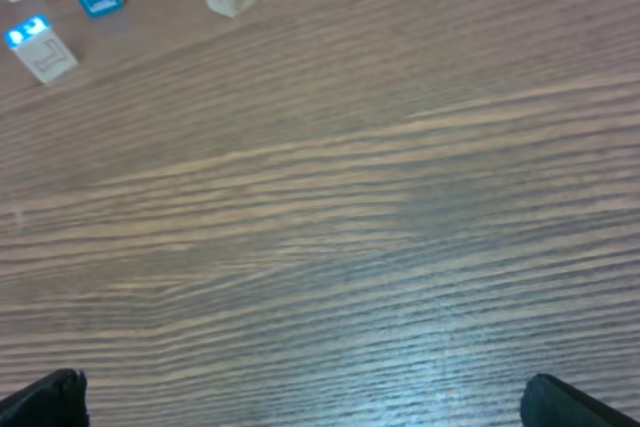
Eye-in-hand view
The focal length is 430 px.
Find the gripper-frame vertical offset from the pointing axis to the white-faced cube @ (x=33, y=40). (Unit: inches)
up by 2.8 inches
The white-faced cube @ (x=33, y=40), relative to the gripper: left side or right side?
left
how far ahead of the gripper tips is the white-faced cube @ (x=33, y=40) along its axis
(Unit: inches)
9.6 inches
